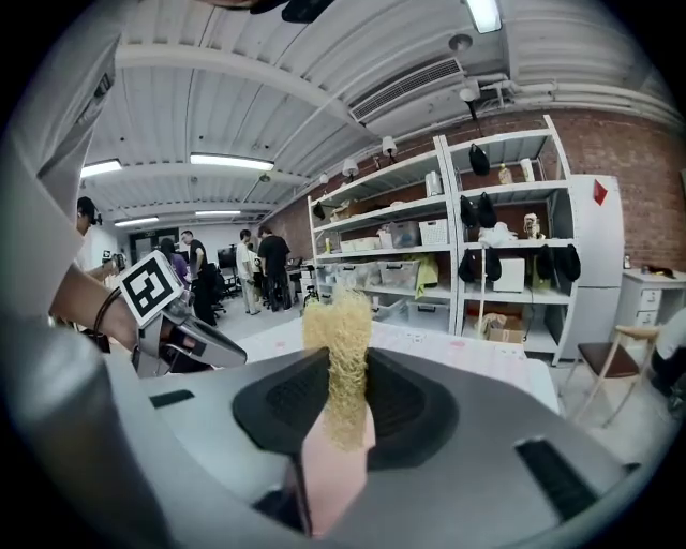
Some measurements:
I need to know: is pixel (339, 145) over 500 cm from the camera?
nope
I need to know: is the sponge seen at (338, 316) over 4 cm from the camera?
yep
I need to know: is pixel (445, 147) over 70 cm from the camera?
yep
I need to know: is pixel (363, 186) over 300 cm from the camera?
nope
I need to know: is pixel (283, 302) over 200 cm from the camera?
yep
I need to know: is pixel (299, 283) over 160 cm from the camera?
yep
